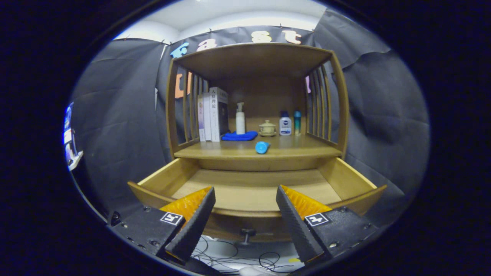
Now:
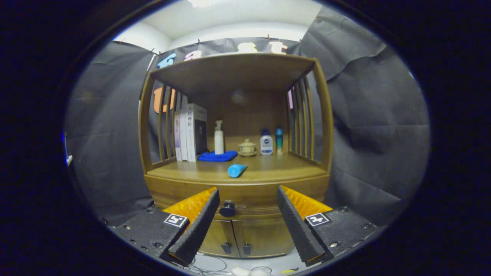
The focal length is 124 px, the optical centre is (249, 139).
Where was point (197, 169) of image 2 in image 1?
[221, 148]
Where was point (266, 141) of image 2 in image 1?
[285, 122]
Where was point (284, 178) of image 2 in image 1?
[303, 155]
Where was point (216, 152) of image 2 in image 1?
[238, 133]
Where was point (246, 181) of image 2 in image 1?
[270, 157]
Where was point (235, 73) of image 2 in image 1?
[256, 60]
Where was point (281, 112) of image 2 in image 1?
[299, 96]
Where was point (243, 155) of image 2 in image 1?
[263, 135]
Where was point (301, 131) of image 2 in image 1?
[318, 114]
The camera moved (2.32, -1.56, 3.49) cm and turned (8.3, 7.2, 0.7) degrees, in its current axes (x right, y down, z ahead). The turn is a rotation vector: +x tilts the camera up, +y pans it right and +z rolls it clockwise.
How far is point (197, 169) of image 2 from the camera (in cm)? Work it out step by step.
Match in image 1: (221, 148)
Lens distortion: too large to triangulate
Estimated depth ≈ 35.5 cm
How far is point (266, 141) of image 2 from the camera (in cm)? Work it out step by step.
Match in image 1: (285, 122)
Lens distortion: small
With the camera's turn undone = (285, 122) rotated by (-8.3, -7.2, -0.7) degrees = (268, 140)
Parallax in x = 268 - 266 = 2 px, too small to triangulate
Estimated depth ≈ 57.8 cm
